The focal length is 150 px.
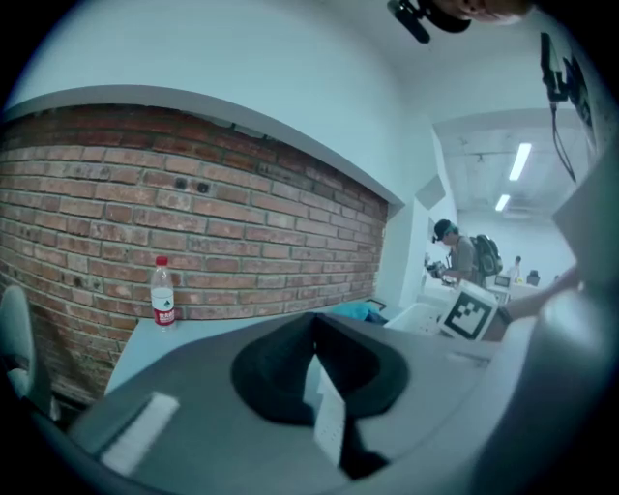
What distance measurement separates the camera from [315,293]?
676 millimetres

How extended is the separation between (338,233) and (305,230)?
0.20 meters

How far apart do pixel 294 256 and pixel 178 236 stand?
1.373 ft

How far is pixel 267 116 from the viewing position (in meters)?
0.34

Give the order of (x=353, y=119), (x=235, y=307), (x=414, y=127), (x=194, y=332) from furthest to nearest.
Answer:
(x=414, y=127)
(x=353, y=119)
(x=235, y=307)
(x=194, y=332)

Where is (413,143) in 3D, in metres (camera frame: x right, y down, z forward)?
(0.744, -0.717, 0.803)

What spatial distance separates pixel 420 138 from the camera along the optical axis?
762 mm

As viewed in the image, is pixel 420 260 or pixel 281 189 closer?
pixel 281 189

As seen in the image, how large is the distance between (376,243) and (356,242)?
229 millimetres

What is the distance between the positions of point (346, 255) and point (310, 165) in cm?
48.6

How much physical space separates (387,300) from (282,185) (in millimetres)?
969

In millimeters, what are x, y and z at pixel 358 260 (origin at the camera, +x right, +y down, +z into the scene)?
(284, 108, 838)

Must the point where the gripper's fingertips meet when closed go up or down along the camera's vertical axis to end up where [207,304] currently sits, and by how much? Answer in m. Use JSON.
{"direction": "down", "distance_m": 0.157}

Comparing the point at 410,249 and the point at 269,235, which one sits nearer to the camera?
the point at 269,235

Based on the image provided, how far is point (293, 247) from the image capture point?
587mm

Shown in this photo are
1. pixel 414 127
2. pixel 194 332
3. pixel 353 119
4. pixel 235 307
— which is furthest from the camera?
pixel 414 127

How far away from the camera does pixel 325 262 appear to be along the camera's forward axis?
0.69 metres

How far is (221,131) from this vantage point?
37.8 cm

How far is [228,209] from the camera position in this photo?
43.5 centimetres

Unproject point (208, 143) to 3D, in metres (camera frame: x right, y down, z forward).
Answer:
(-0.334, -0.324, 0.364)

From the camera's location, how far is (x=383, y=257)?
98.4 cm

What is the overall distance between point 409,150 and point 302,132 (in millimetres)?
910

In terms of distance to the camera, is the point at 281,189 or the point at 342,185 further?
the point at 342,185

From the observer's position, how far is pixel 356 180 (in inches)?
27.24

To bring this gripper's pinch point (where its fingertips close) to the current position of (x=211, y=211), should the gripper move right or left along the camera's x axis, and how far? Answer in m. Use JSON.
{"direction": "left", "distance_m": 0.322}

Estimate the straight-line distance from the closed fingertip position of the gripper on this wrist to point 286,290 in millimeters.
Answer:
510

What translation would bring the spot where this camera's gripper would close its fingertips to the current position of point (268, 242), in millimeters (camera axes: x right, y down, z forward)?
(-163, -55, 414)
